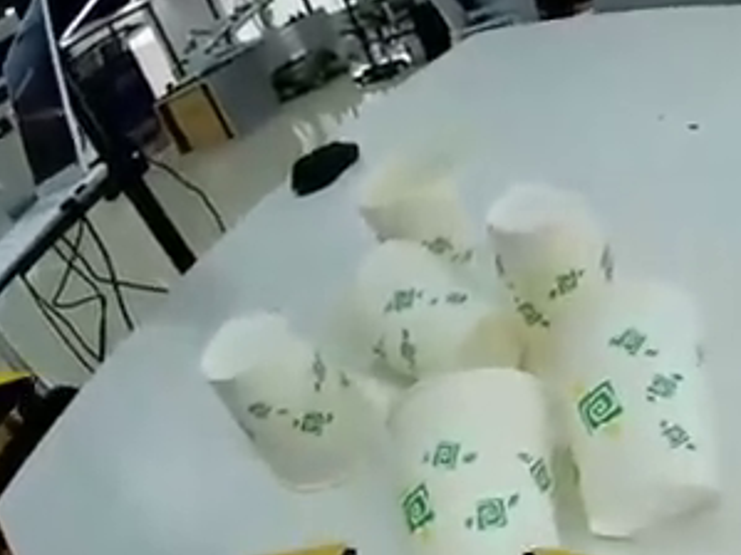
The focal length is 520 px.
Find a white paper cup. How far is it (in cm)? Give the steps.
Position in the image: (422, 320)
Edge pixels: (394, 373), (463, 282)
Size in pixels = √((463 − 394)² + (373 − 282)²) = 114 px
Actual size ≈ 6.0 cm
Distance from the camera = focal length × actual size ÷ size in pixels = 520 × 6.0 ÷ 114 = 27.4 cm
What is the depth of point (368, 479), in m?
0.263
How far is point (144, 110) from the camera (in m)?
4.996
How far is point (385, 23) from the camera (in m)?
4.518
